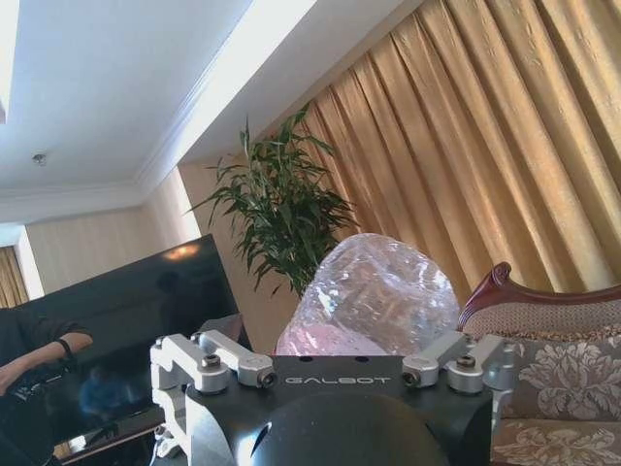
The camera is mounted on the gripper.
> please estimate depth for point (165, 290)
2456 mm.
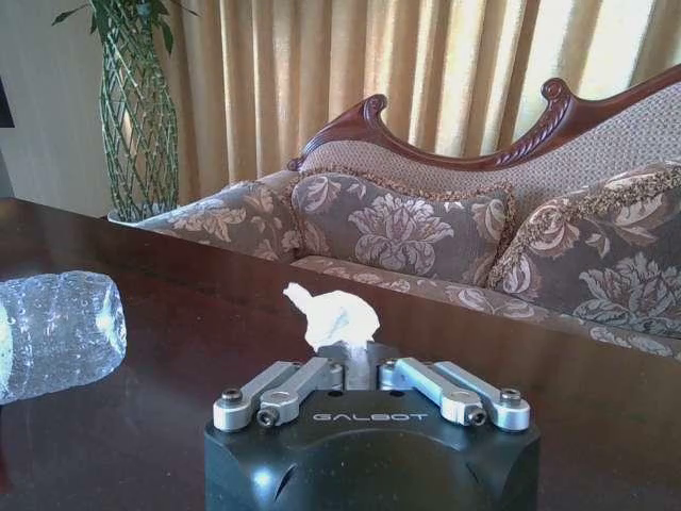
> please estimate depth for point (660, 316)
999 mm.
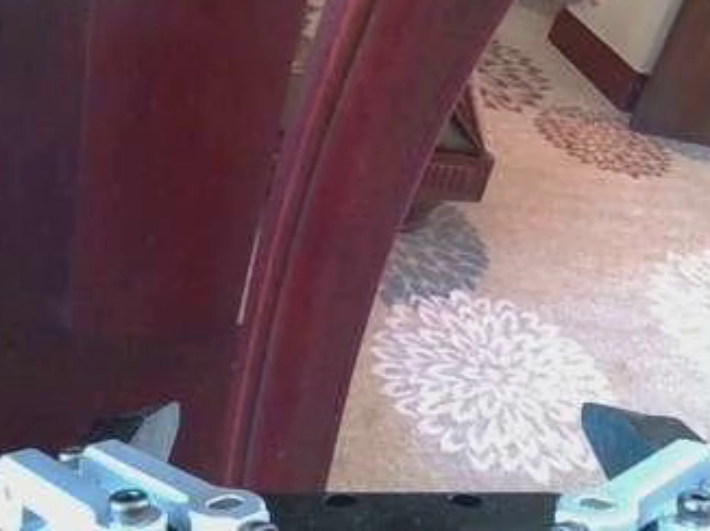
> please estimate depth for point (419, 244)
1306 mm.
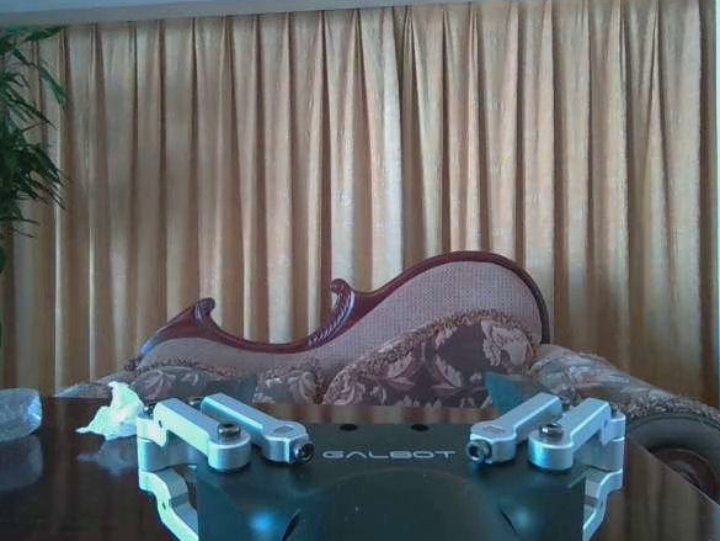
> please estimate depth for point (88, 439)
596 mm.
